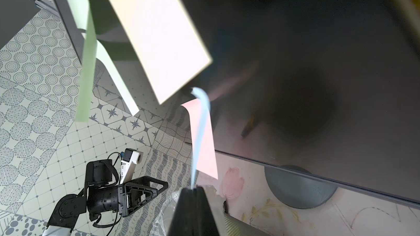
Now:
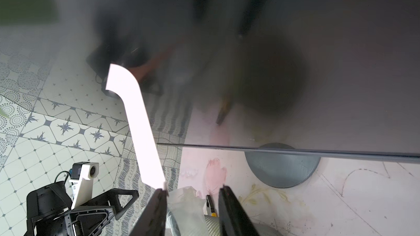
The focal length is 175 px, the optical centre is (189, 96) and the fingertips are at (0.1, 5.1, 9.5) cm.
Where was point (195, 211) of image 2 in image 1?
[217, 205]
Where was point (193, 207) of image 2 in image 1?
[214, 202]
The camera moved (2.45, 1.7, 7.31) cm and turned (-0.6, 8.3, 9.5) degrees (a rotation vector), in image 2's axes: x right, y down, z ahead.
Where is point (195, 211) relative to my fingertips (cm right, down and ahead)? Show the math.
In image 1: (217, 205)
Lens distortion: small, but non-square pixels can throw off triangulation
Estimated depth ≈ 26.4 cm
Right of the camera ≈ 0.9 cm
Down from the camera ≈ 16.2 cm
From the fingertips = (right, down, depth) - fingertips = (0.9, 16.2, 26.4) - (0.1, 5.1, 9.5) = (0.8, 11.1, 16.9) cm
Between the fingers? no
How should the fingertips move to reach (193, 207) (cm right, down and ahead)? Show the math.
In image 1: (214, 202)
Lens distortion: small, but non-square pixels can throw off triangulation
Estimated depth ≈ 27.0 cm
Right of the camera ≈ 0.5 cm
Down from the camera ≈ 16.0 cm
From the fingertips = (right, down, depth) - fingertips = (0.5, 16.0, 27.0) - (0.1, 5.1, 9.5) = (0.4, 10.9, 17.5) cm
Between the fingers? no
